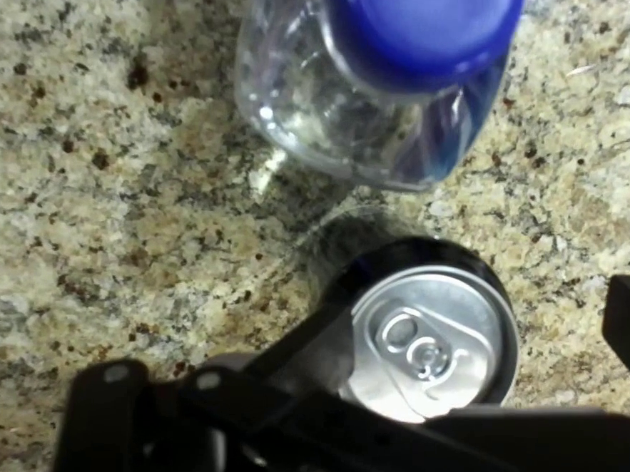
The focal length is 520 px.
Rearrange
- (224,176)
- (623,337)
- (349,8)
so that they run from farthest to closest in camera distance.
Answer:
(224,176) → (623,337) → (349,8)

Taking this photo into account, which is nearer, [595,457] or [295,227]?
[595,457]

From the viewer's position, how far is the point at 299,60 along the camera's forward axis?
0.356 ft

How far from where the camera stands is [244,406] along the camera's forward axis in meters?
0.099

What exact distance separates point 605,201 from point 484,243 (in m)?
0.070

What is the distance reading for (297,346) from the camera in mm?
117

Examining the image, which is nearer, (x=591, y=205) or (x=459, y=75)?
(x=459, y=75)

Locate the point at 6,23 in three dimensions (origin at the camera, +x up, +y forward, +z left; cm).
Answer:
(9.2, 24.3, 13.2)

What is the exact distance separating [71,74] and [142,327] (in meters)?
0.120

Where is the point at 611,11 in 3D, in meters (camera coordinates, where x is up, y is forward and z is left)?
(0.114, 0.251, -0.149)

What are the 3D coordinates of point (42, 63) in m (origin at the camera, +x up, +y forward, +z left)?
(0.076, 0.245, 0.119)

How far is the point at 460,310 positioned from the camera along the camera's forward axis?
0.145m

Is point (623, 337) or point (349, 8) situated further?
point (623, 337)

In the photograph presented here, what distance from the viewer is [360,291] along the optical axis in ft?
0.464

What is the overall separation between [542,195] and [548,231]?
0.065 ft

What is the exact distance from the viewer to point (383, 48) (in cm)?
7.8

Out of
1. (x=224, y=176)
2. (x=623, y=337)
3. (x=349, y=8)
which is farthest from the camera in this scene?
(x=224, y=176)

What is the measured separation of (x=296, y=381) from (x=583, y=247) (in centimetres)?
21.8

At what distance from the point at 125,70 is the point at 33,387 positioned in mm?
157

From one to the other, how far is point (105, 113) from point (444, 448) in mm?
225

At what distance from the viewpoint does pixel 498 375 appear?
149 mm

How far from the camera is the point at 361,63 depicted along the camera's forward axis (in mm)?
85

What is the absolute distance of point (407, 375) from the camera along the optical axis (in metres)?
0.145
